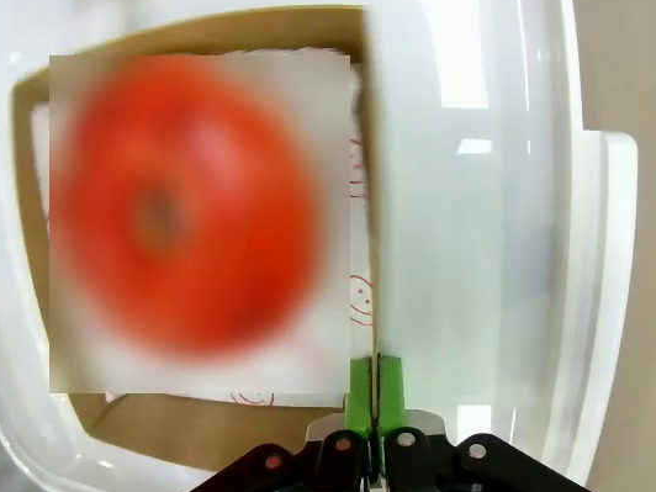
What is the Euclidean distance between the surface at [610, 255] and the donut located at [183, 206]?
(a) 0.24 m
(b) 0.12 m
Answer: b
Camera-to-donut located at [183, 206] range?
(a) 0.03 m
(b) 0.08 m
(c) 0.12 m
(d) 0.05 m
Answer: c
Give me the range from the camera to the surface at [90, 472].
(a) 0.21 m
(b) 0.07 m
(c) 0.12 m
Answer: a
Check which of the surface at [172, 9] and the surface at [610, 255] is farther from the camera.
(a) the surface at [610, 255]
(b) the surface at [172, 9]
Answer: b
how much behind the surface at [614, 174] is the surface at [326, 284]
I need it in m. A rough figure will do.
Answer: 0.03 m
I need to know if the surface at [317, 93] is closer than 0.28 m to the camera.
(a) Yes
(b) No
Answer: a
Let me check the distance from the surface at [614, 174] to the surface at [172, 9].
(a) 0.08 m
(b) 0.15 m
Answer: b
